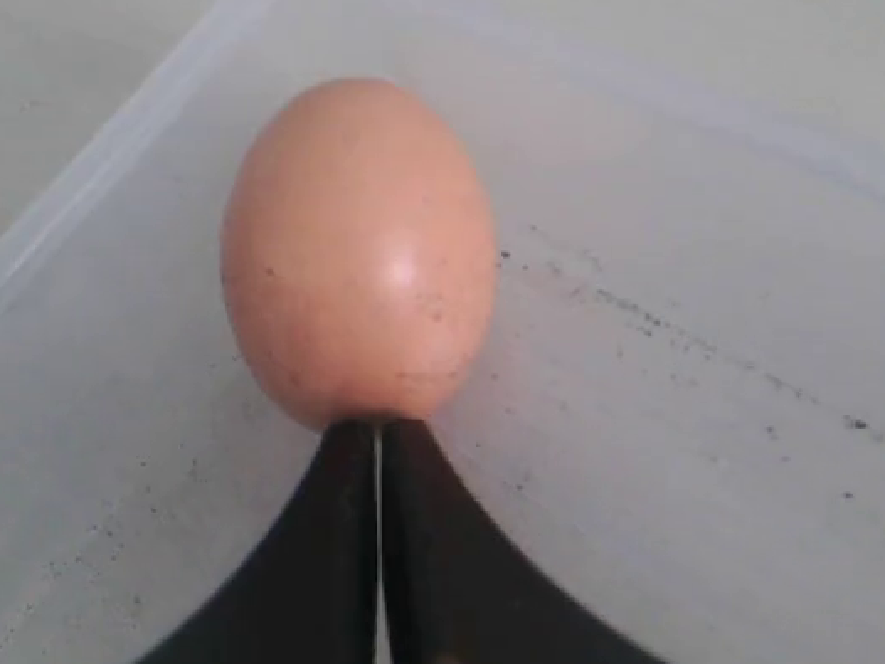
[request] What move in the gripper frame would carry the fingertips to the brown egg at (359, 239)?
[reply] left: 0.2 cm / up: 3.5 cm / forward: 0.9 cm
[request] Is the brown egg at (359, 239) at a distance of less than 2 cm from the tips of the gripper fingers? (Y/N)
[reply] N
